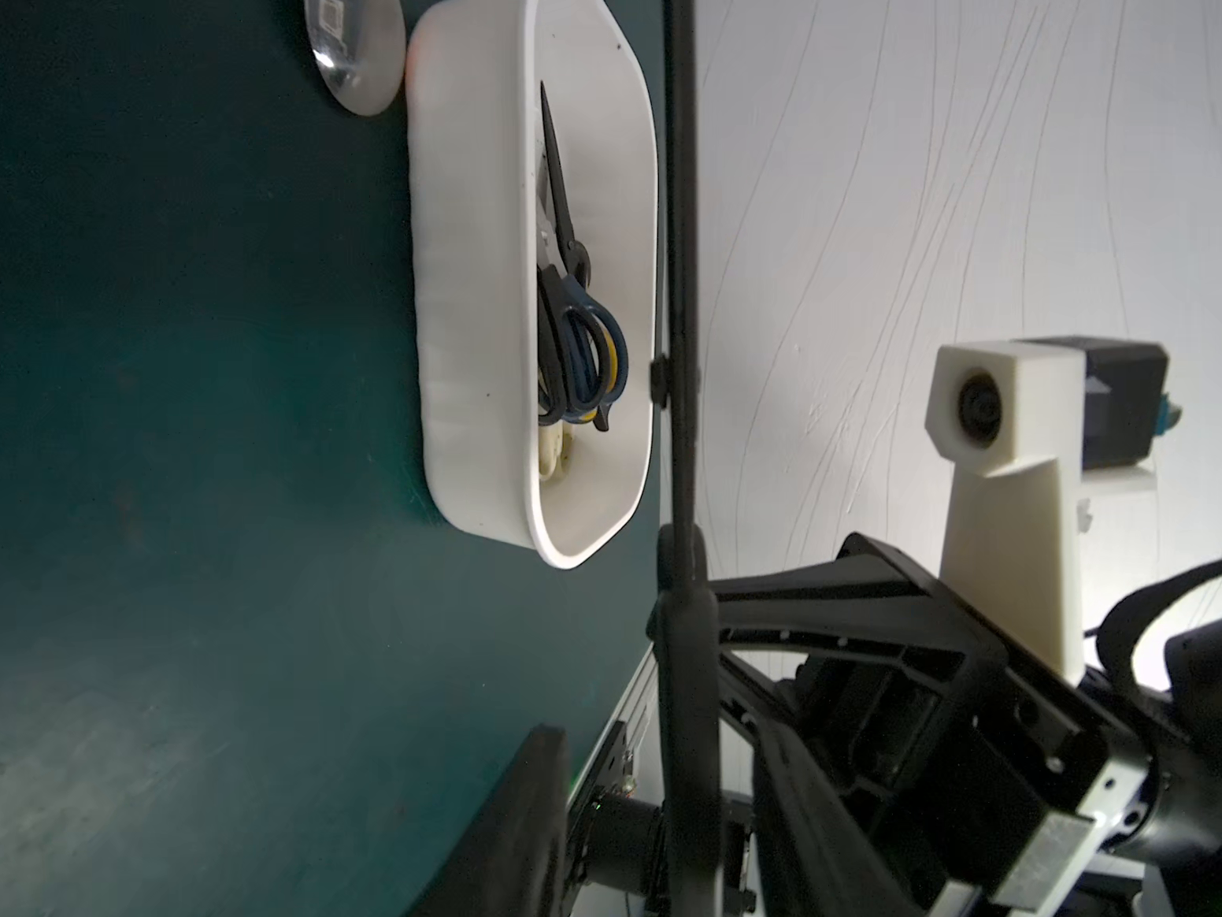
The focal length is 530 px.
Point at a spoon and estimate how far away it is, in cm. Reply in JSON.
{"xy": [349, 61], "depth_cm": 18.0}
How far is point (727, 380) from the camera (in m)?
0.637
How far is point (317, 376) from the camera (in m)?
0.183
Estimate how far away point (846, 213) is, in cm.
57.2
